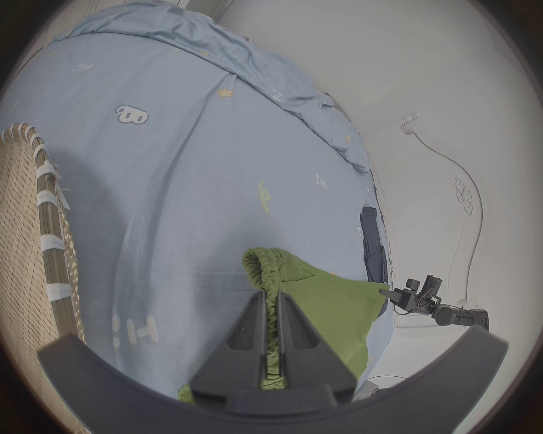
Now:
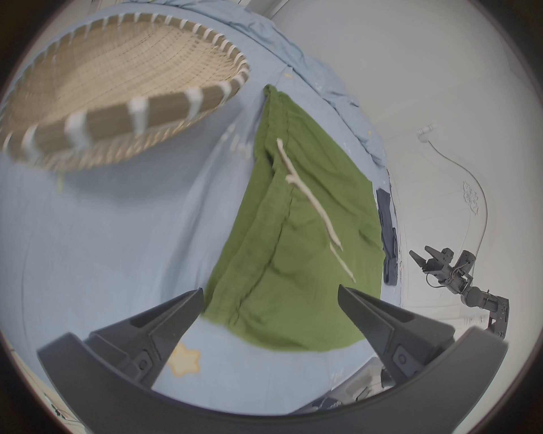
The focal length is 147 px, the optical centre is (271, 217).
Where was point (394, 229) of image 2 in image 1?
[382, 248]
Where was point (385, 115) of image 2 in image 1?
[361, 104]
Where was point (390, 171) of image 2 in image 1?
[373, 170]
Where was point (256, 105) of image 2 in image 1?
[144, 220]
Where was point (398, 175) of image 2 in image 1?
[383, 173]
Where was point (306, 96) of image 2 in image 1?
[255, 121]
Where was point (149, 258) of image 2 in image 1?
out of view
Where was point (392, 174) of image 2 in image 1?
[376, 173]
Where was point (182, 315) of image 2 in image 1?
on the gripper
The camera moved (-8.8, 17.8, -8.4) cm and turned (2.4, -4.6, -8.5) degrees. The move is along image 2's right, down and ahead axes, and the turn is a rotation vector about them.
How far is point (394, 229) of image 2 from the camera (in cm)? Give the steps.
Match in image 1: (382, 248)
Lens distortion: too large to triangulate
Depth ≈ 58.6 cm
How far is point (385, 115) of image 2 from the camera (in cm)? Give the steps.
Match in image 1: (361, 104)
Lens distortion: too large to triangulate
Depth ≈ 118.6 cm
